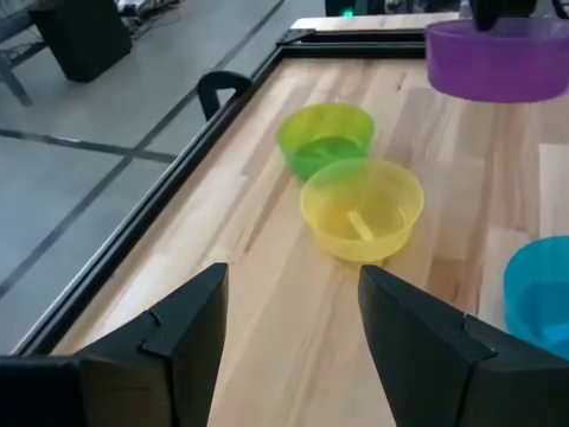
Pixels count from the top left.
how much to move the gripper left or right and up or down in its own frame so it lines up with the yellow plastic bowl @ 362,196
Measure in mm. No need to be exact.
Right 96mm, down 69mm
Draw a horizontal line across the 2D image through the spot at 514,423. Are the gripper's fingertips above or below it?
Above
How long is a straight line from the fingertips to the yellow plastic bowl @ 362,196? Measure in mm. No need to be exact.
Around 335mm
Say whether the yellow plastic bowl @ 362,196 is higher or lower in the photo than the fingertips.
Higher
